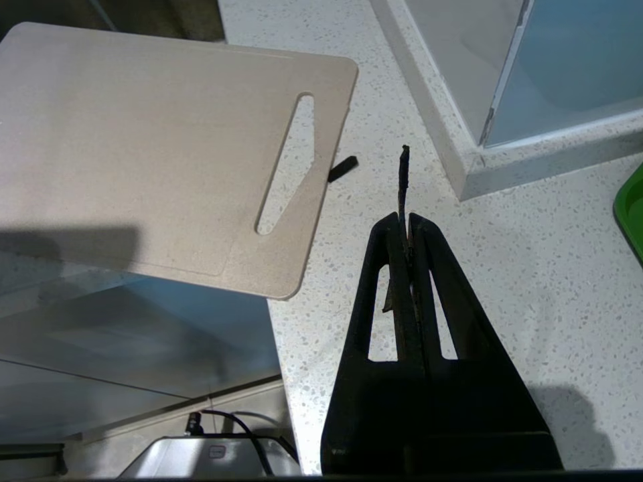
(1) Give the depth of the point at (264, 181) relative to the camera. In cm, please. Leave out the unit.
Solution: 37.1
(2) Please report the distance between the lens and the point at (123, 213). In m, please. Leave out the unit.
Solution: 0.374
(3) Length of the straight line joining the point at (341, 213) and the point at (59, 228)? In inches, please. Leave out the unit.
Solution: 9.2
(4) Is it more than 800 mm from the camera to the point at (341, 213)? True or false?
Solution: False
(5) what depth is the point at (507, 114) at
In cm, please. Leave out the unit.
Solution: 27.9
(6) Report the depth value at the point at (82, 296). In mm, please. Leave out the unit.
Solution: 399
